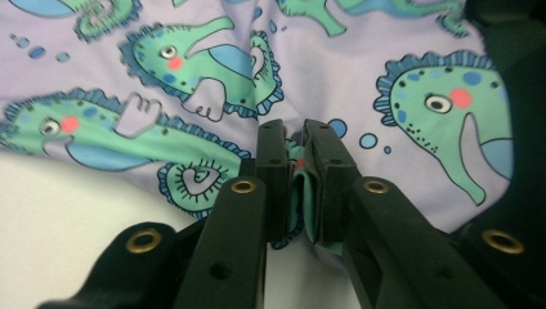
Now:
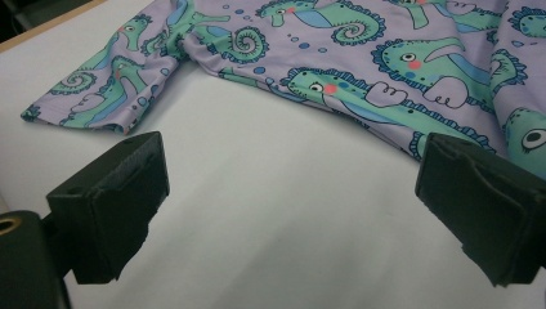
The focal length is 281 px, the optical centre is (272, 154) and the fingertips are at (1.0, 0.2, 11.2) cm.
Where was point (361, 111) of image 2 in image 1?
[98, 157]
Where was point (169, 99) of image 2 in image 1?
out of view
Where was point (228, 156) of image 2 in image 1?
out of view
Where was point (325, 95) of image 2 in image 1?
[49, 144]
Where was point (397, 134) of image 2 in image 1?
[145, 178]
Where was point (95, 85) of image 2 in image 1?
out of view
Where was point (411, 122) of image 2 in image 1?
[165, 154]
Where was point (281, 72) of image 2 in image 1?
out of view
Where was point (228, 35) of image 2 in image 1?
out of view
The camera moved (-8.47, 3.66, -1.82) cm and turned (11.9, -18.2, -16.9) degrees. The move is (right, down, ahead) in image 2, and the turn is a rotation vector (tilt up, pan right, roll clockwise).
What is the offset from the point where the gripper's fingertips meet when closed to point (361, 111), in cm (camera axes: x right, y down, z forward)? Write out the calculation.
In image 1: (98, 157)
Lens distortion: small
Corrected for the turn = (98, 157) rotated by (-11.9, 18.2, 16.9) degrees = (200, 179)
Parallax in x = 200 - 361 = -161 px
Pixels from centre = 200 - 272 = -72 px
Depth = (focal length * move right - pixels from centre * move ahead) / parallax = (281 * (-8.47) - (-72) * (-1.82)) / (-161) = (-2380.07 - 131.04) / (-161) = -2511.11 / (-161) = 15.6 cm
Right of the camera = (x - centre x) * depth / focal length = (361 - 272) * 15.6 / 281 = 4.9 cm
Down from the camera = (y - centre y) * depth / focal length = (111 - 154) * 15.6 / 281 = -2.4 cm
From the fingertips = (right, down, depth) - fingertips = (4.9, -2.4, 15.6) - (1.0, 0.2, 11.2) = (3.9, -2.6, 4.4) cm
Would closing now pinch that exact spot? no
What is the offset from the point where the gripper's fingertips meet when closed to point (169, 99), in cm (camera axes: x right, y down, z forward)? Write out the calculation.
In image 1: out of view, so can't triangulate
Depth by eye ≈ 20.3 cm
Right of the camera = (x - centre x) * depth / focal length = (169 - 272) * 20.3 / 281 = -7.4 cm
Down from the camera = (y - centre y) * depth / focal length = (99 - 154) * 20.3 / 281 = -4.0 cm
From the fingertips = (right, down, depth) - fingertips = (-7.4, -4.0, 20.3) - (1.0, 0.2, 11.2) = (-8.4, -4.2, 9.1) cm
Would closing now pinch that exact spot? no
